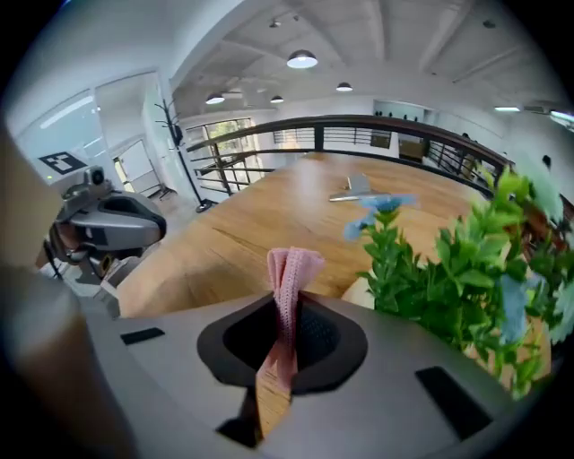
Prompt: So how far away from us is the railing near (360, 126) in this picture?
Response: ~61.8 cm

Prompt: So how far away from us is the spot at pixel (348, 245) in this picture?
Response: ~21.2 cm

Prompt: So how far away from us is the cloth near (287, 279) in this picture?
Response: ~7.8 cm

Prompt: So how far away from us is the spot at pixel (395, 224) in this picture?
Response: ~23.3 cm

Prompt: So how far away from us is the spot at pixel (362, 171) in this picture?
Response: ~45.8 cm

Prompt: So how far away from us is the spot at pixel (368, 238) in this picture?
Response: ~21.5 cm

